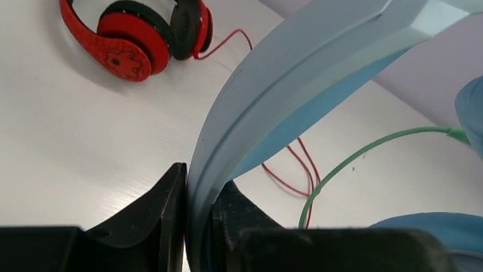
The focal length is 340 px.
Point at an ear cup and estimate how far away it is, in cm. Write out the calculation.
Location: (128, 20)
Edges: (107, 8), (169, 54)
Apparent span = √((169 - 107)² + (54 - 8)²) = 77 px
True span ≈ 8.1 cm
Distance from the camera = focal length × true span / apparent span = 340 × 8.1 / 77 = 35.8 cm
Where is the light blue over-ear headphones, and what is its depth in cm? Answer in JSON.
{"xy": [352, 31], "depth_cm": 8.1}
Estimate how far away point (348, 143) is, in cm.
56.4
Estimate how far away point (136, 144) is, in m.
0.386
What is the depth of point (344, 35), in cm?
8.2
